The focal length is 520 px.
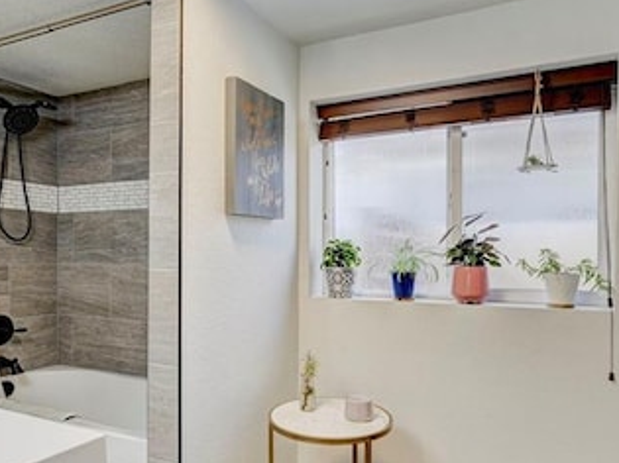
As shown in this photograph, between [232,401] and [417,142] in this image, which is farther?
[417,142]

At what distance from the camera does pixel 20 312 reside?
2975 mm

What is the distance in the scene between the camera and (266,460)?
7.26 ft

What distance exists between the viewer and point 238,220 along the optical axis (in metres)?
2.07

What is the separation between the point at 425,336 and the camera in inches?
90.1

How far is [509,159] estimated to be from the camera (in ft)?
7.64

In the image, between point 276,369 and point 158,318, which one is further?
point 276,369

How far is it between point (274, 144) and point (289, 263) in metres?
0.57

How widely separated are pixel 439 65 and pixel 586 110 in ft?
2.04

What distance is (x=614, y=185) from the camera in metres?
2.11

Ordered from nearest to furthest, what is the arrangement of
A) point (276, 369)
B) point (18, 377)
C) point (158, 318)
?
1. point (158, 318)
2. point (276, 369)
3. point (18, 377)

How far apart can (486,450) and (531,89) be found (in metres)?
1.51

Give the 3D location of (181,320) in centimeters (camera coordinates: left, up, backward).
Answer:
(44, -31, -174)

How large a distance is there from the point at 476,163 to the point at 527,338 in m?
0.79

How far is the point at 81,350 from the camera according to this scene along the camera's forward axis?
316 cm

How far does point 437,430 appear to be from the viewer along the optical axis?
7.37ft

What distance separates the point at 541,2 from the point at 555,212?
841mm

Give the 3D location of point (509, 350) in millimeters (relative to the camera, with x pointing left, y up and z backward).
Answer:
(-815, -493, -2140)

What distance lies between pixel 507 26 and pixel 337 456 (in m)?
2.04

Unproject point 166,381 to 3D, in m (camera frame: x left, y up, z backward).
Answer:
(0.50, -0.52, -1.74)

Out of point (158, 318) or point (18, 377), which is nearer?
point (158, 318)

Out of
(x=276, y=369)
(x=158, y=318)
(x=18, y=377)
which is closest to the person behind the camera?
(x=158, y=318)

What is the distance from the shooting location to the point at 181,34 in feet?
5.82
